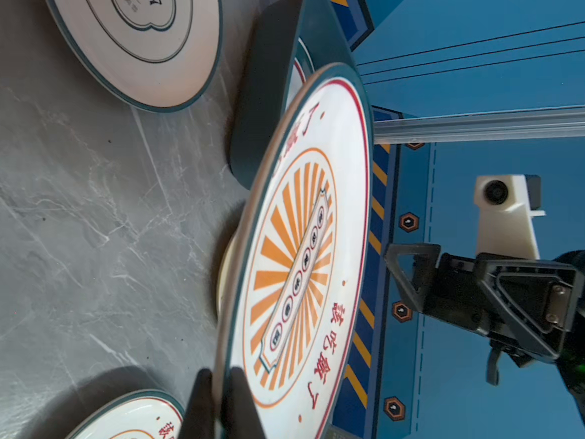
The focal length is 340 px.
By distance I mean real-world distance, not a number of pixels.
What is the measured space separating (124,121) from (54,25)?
2.98 inches

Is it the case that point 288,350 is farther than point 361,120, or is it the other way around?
point 361,120

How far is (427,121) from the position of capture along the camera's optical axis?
88.5cm

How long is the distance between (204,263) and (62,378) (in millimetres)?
161

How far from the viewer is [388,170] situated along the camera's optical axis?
3.079 ft

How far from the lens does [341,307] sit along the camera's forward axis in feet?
0.736

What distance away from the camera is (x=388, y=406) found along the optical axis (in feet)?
2.762

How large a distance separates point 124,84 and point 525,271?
33.3 centimetres

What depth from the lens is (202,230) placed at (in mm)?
338

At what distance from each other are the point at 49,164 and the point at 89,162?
2.8cm

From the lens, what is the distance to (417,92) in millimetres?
779

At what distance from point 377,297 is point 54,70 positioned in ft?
2.719

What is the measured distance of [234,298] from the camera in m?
0.082

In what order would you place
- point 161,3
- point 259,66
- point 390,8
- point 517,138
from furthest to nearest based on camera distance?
point 517,138, point 390,8, point 259,66, point 161,3

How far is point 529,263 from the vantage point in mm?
298

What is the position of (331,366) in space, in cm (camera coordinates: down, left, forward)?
(8.2, -2.0, 21.8)

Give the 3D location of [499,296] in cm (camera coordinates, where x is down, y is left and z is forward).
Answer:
(5.1, -14.5, 28.7)

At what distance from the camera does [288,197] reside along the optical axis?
138 mm

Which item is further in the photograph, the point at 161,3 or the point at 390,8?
the point at 390,8

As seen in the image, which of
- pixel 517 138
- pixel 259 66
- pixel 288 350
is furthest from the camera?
pixel 517 138

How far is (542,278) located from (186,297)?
292 millimetres

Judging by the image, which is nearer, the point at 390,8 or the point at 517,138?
the point at 390,8

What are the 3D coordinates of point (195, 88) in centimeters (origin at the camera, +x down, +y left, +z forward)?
(-11.2, 8.9, 28.8)
